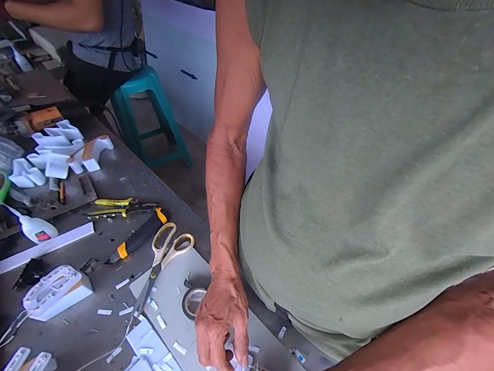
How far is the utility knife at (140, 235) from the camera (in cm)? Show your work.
Edges: (163, 209), (109, 264)
Actual size parallel to the image plane ≈ 17.8 cm
Size in the image = √((163 - 109)² + (264 - 209)²) = 77 px
Focal length ≈ 220 px
Depth = focal length · actual size / size in the image = 220 · 17.8 / 77 = 50.9 cm
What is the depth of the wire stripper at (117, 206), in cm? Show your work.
Edges: (85, 213), (155, 209)
Actual size parallel to the image plane ≈ 17.5 cm
Size in the image = √((155 - 85)² + (213 - 209)²) = 70 px
Depth = focal length · actual size / size in the image = 220 · 17.5 / 70 = 55.0 cm
